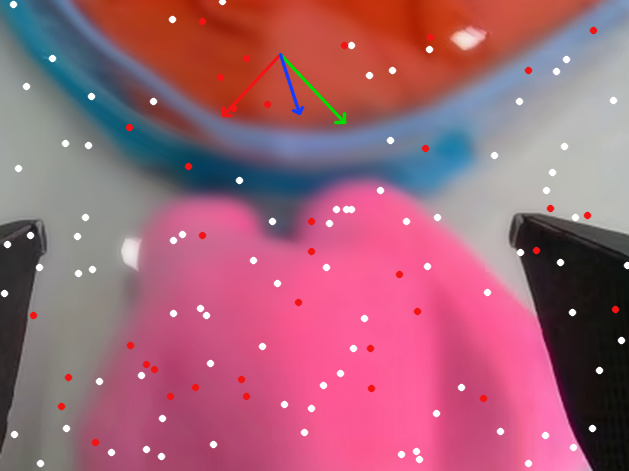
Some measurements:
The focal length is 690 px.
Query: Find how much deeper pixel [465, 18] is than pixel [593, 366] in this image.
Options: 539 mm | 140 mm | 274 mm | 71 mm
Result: 140 mm
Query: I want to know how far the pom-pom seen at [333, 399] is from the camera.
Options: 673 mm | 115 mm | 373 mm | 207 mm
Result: 115 mm
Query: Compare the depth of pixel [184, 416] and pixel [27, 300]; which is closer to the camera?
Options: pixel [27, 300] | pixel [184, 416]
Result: pixel [27, 300]
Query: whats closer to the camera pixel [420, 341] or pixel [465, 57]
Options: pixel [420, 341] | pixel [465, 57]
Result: pixel [420, 341]
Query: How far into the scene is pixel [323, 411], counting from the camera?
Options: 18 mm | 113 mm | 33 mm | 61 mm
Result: 113 mm
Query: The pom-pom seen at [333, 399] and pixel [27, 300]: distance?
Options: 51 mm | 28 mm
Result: 51 mm
